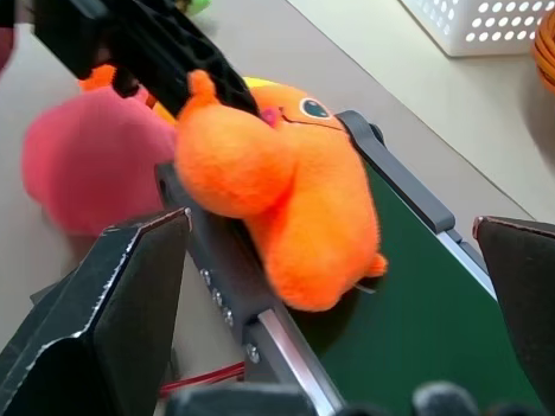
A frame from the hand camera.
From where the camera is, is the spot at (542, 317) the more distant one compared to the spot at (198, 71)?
no
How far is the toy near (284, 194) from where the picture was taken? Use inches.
about 6.9 inches
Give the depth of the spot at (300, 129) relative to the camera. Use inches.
about 7.3 inches
